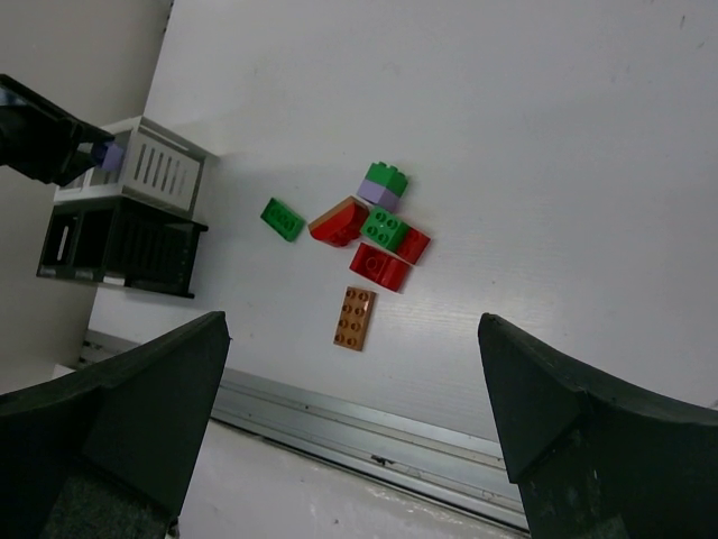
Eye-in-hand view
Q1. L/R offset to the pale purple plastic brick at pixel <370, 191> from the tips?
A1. Should be 0.006m to the right.

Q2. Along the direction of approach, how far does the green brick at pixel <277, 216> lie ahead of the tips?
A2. Still 0.321m.

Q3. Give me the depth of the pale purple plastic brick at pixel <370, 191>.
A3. The pale purple plastic brick at pixel <370, 191> sits about 0.456m away.

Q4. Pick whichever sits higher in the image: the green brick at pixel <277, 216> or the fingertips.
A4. In the image, the green brick at pixel <277, 216> appears higher than the fingertips.

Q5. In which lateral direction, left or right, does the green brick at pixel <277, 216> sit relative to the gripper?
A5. The green brick at pixel <277, 216>? left.

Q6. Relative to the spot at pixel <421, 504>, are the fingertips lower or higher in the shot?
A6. The fingertips are higher in the shot.

